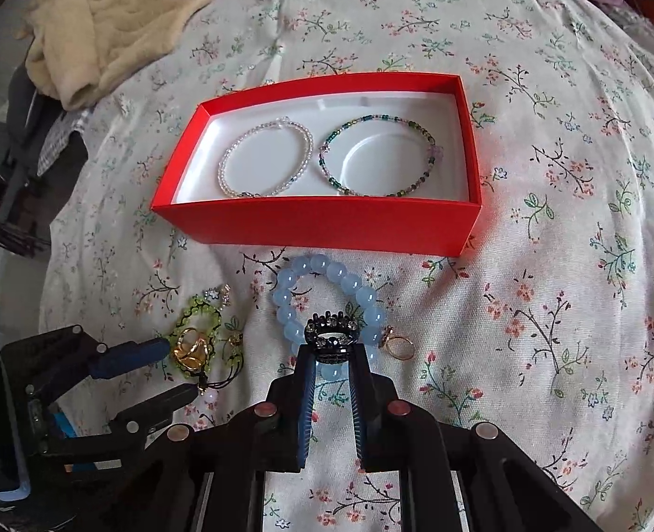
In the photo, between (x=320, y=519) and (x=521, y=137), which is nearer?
(x=320, y=519)

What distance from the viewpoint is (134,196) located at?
25.1cm

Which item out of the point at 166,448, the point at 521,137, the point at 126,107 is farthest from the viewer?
the point at 126,107

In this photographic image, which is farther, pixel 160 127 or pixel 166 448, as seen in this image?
pixel 160 127

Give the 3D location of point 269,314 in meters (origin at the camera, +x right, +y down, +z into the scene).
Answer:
(-0.036, 0.030, 0.174)

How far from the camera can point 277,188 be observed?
157mm

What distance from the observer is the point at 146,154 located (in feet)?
0.875

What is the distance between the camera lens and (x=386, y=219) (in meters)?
0.128

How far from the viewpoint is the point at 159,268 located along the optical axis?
0.209 m

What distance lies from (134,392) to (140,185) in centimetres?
20.6

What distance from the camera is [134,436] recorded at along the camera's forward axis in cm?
10.6

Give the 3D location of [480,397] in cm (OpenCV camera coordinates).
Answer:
(8.2, 6.9, 12.6)

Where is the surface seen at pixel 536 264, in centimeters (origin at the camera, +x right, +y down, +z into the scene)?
(12.0, -0.3, 13.3)

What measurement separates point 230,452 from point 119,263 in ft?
0.834

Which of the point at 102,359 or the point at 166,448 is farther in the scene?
the point at 102,359

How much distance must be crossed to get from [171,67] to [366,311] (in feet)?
1.497

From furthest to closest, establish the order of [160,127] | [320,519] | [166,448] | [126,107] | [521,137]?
[126,107] > [160,127] > [521,137] > [320,519] > [166,448]

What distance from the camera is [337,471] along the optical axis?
13.4cm

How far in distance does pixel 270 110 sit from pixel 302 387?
0.570 feet

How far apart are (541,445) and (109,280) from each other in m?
0.372

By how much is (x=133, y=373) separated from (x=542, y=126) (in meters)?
0.382

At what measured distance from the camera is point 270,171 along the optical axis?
0.536 feet

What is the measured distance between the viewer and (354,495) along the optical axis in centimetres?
12.6
